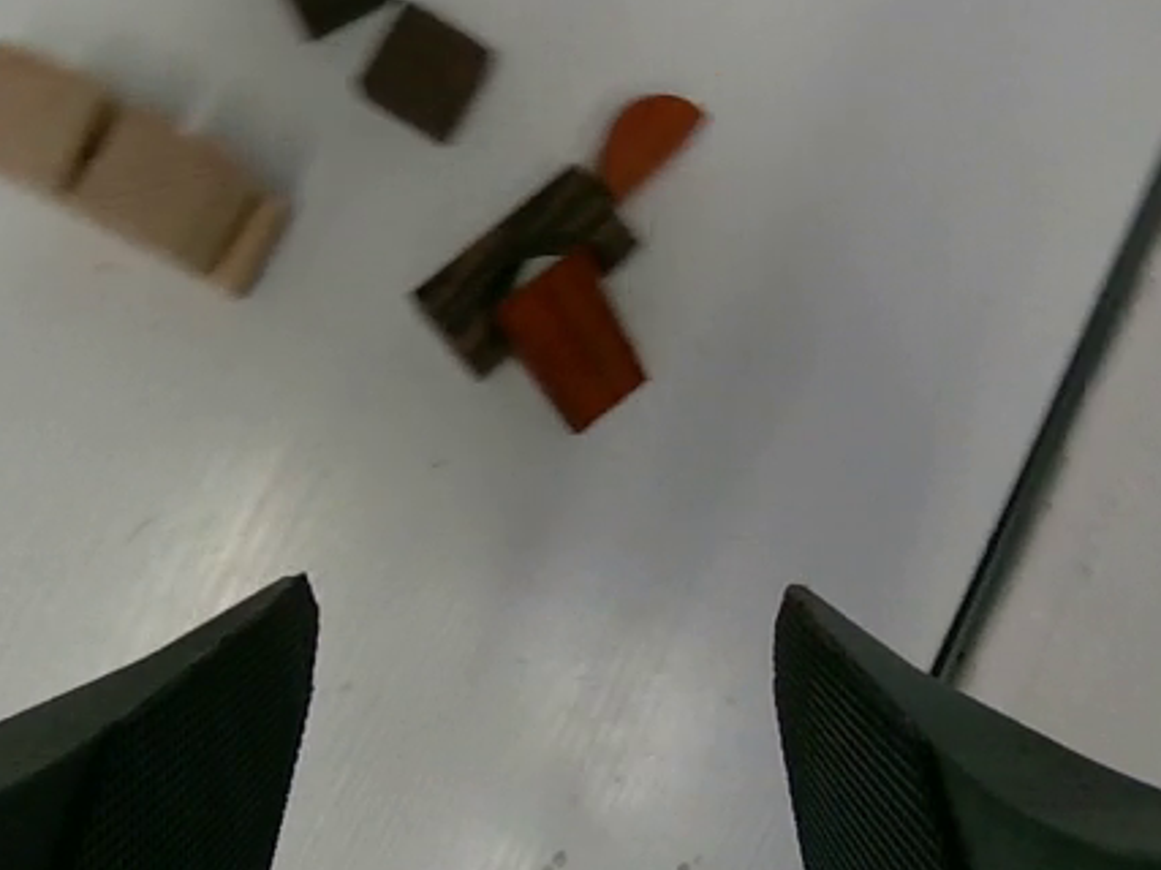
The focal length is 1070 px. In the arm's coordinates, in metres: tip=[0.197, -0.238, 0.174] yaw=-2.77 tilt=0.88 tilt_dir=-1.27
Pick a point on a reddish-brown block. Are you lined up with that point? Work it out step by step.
Reddish-brown block: at (577, 341)
Where the gripper would land, going straight down: (516, 530)
Offset right in the image: about 0.016 m
Offset up in the image: about 0.055 m
Image right, in the arm's axes = (cos(yaw), sin(yaw)) = (cos(-2.77), sin(-2.77)) = (-0.932, -0.363)
Image up, in the arm's axes = (-sin(yaw), cos(yaw)) = (0.363, -0.932)
Move = offset right * image right + offset up * image up = 0.016 * (-0.932, -0.363) + 0.055 * (0.363, -0.932) = (0.005, -0.057) m
Target = tip + move = (0.197, -0.238) + (0.005, -0.057) = (0.202, -0.295) m
Length of the move = sqrt(0.005^2 + (-0.057)^2) = 0.057 m
Lined up (within 0.02 m)? 0.057 >= 0.02, so no
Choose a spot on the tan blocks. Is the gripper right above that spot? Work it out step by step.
Tan blocks: at (126, 178)
Where the gripper would land, going straight down: (516, 530)
Offset right in the image: about -0.098 m
Offset up in the image: about 0.089 m
Image right, in the arm's axes = (cos(yaw), sin(yaw)) = (cos(-2.77), sin(-2.77)) = (-0.932, -0.363)
Image up, in the arm's axes = (-sin(yaw), cos(yaw)) = (0.363, -0.932)
Move = offset right * image right + offset up * image up = -0.098 * (-0.932, -0.363) + 0.089 * (0.363, -0.932) = (0.124, -0.047) m
Target = tip + move = (0.197, -0.238) + (0.124, -0.047) = (0.321, -0.285) m
Length of the move = sqrt(0.124^2 + (-0.047)^2) = 0.133 m
Lined up (within 0.02 m)? 0.133 >= 0.02, so no
